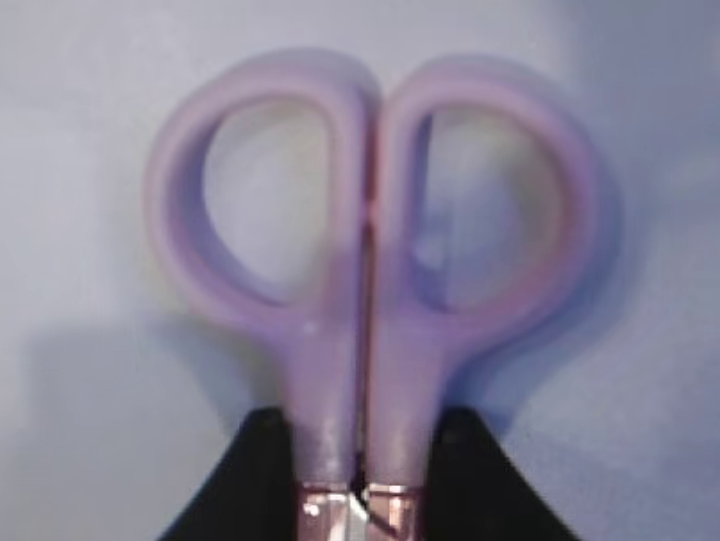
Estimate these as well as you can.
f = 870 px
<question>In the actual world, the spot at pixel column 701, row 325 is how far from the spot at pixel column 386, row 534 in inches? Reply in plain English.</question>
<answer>The distance separating the spot at pixel column 701, row 325 and the spot at pixel column 386, row 534 is roughly 1.9 in.</answer>
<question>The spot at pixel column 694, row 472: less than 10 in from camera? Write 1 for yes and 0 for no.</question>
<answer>1</answer>
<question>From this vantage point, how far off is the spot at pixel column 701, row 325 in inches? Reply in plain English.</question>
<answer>The camera depth at the spot at pixel column 701, row 325 is 4.4 in.</answer>
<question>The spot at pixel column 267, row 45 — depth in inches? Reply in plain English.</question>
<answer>The spot at pixel column 267, row 45 is at a depth of 4.0 in.</answer>
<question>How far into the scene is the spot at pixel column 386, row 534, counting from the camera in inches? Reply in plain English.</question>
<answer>The spot at pixel column 386, row 534 appears at a camera distance of 4.5 in.</answer>
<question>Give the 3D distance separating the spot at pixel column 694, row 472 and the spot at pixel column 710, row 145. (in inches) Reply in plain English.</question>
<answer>Between the spot at pixel column 694, row 472 and the spot at pixel column 710, row 145, the distance is 1.8 in.</answer>
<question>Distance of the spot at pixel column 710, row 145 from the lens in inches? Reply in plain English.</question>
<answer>The camera sees the spot at pixel column 710, row 145 at a depth of 4.0 in.</answer>
